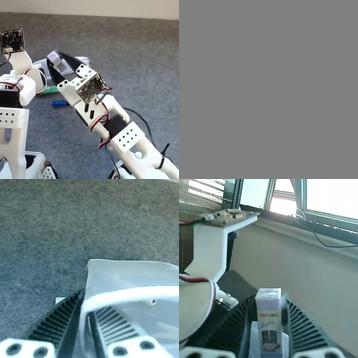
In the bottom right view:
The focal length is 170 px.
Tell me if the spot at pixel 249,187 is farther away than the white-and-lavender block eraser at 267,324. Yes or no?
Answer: Yes
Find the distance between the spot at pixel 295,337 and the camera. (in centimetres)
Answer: 8.6 centimetres
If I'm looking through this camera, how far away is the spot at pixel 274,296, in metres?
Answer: 0.111 metres
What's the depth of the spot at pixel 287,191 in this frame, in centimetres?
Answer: 113.4 centimetres
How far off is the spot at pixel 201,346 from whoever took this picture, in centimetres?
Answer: 7.7 centimetres
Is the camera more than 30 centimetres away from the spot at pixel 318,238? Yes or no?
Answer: Yes
